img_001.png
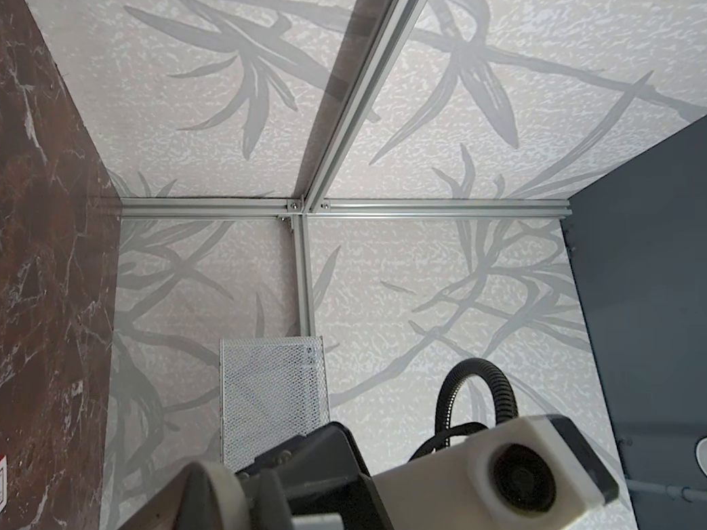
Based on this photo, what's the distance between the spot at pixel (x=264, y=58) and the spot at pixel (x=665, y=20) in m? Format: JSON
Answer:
{"value_m": 0.467}
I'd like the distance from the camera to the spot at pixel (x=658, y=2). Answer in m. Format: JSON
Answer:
{"value_m": 0.597}
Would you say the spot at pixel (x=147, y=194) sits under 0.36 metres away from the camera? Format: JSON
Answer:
{"value": false}
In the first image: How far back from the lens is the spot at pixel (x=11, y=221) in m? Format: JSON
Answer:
{"value_m": 0.351}
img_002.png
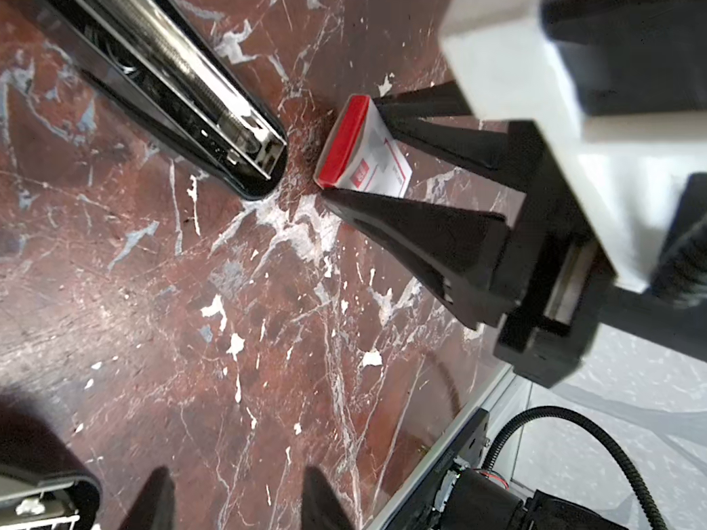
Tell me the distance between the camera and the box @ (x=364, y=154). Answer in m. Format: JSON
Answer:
{"value_m": 0.201}
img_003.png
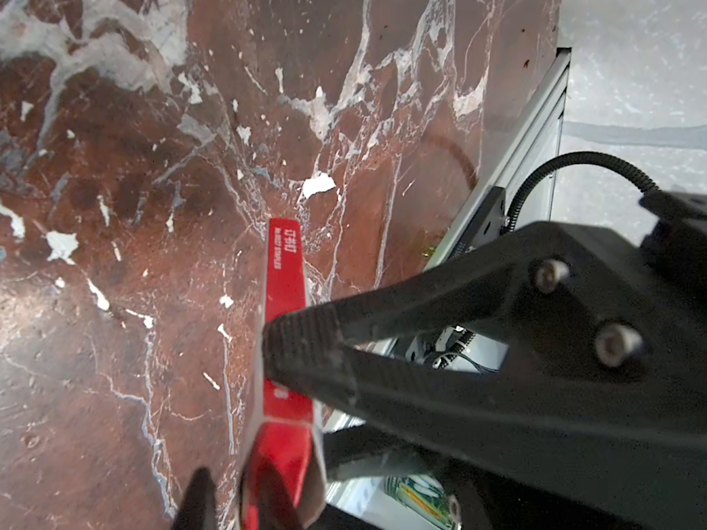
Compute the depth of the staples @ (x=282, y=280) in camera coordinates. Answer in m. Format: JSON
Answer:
{"value_m": 0.112}
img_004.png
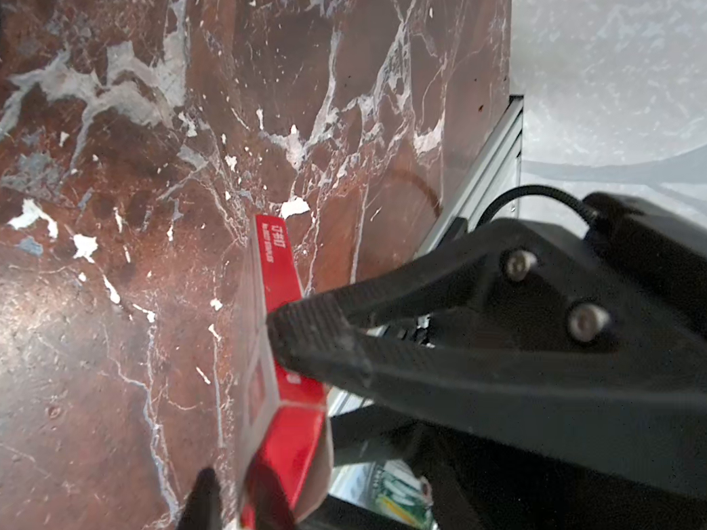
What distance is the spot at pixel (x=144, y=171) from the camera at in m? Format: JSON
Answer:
{"value_m": 0.169}
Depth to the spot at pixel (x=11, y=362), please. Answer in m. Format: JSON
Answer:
{"value_m": 0.138}
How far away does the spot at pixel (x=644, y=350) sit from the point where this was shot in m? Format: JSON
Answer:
{"value_m": 0.098}
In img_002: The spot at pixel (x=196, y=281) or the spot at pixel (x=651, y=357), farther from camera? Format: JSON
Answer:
{"value": "spot at pixel (x=651, y=357)"}
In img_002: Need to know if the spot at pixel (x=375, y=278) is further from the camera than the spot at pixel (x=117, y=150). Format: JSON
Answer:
{"value": true}
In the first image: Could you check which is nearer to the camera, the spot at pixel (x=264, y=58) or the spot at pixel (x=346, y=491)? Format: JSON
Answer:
{"value": "spot at pixel (x=346, y=491)"}
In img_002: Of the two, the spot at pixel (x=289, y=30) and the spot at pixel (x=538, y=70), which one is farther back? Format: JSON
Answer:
{"value": "spot at pixel (x=289, y=30)"}
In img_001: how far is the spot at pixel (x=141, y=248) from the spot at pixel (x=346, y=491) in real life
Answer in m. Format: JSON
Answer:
{"value_m": 0.784}
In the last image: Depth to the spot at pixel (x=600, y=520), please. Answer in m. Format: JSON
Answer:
{"value_m": 0.123}
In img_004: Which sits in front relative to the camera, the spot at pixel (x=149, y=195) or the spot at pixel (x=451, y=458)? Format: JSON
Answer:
{"value": "spot at pixel (x=451, y=458)"}
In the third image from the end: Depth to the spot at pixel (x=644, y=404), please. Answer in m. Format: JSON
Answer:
{"value_m": 0.699}
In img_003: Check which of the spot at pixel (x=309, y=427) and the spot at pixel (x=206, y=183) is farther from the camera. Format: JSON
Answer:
{"value": "spot at pixel (x=206, y=183)"}
